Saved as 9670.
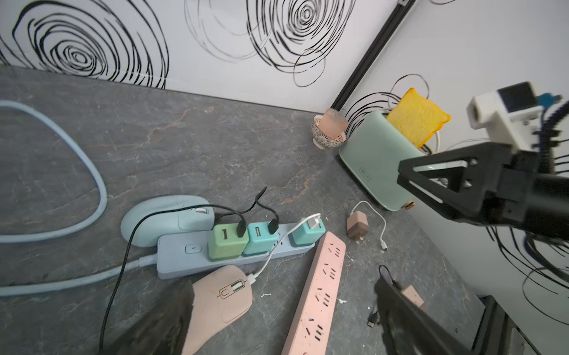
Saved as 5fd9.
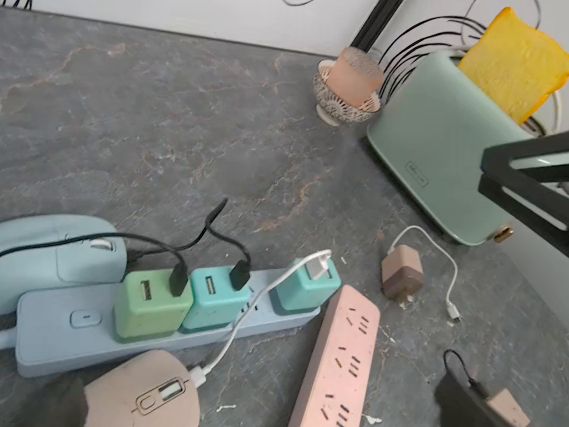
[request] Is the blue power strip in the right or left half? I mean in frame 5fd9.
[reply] Left
